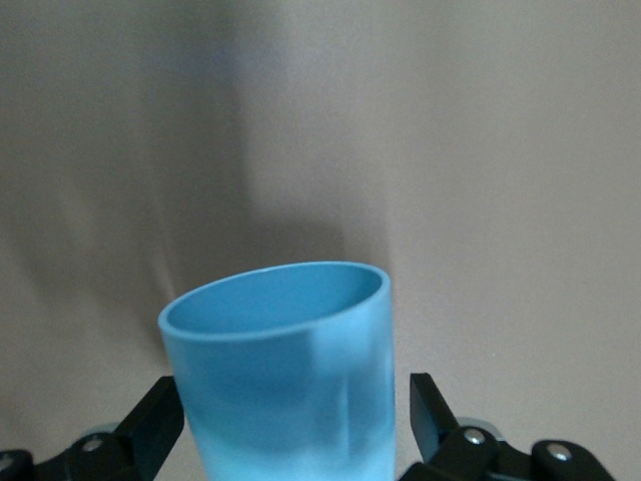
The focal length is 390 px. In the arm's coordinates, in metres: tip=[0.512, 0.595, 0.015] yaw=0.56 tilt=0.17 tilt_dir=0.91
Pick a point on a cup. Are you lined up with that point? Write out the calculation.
Cup: pixel (285, 386)
Where the gripper would land: (297, 383)
Error right in the picture ≈ -0.008 m
Error up in the picture ≈ 0.021 m
Picture right, in the arm's axes = (cos(yaw), sin(yaw)) = (cos(0.56), sin(0.56)) = (0.847, 0.531)
Picture up, in the arm's axes = (-sin(yaw), cos(yaw)) = (-0.531, 0.847)
Move = error right · picture right + error up · picture up = -0.008 · (0.847, 0.531) + 0.021 · (-0.531, 0.847) = (-0.018, 0.014) m
Target = tip + move = (0.512, 0.595) + (-0.018, 0.014) = (0.494, 0.609) m
Length of the move = √((-0.018)² + 0.014²) = 0.023 m
Lined up (within 0.02 m)? 0.023 ≥ 0.02, so no
